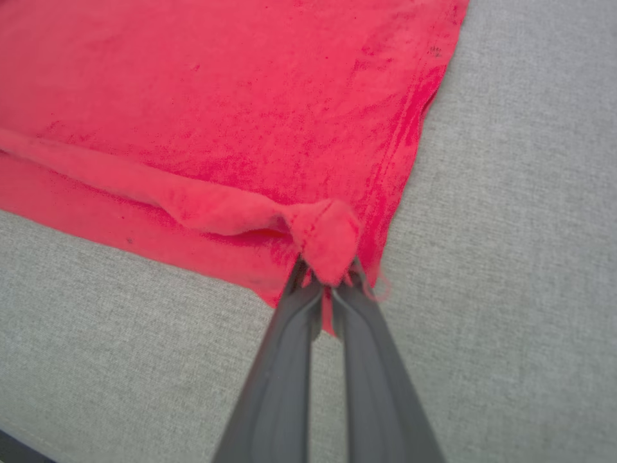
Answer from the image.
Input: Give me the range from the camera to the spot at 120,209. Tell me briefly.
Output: That's 18.4 centimetres.
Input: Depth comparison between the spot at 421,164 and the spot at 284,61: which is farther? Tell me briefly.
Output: The spot at 284,61 is the farther one.
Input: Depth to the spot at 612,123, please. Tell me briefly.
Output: The camera is 18.0 centimetres from the spot at 612,123.
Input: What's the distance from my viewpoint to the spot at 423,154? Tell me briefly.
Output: Roughly 17.9 centimetres.
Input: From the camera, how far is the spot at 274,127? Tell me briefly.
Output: The depth is 19.2 centimetres.
